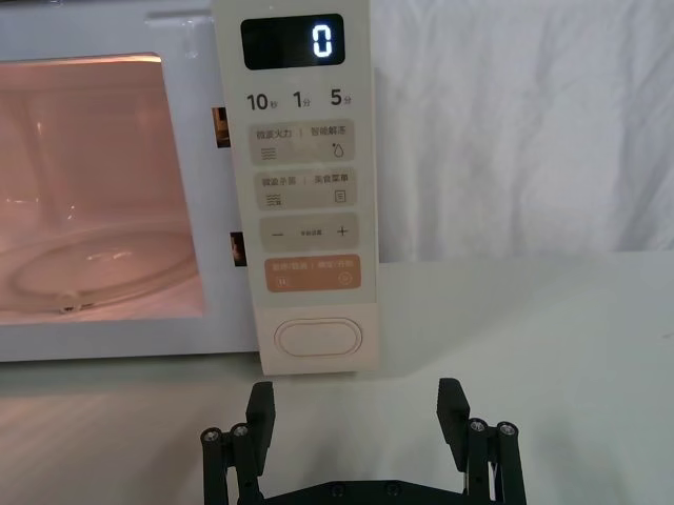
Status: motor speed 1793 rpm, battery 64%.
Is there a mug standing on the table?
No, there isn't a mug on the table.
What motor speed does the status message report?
The reported motor speed is 1793 rpm.
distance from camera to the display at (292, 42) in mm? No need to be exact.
210 mm
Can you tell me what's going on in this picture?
A robot gripper is facing a microwave with its door open, standing on a pale surface in front of a white cloth.
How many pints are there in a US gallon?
Eight pints.
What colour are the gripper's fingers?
The gripper's fingers are black.
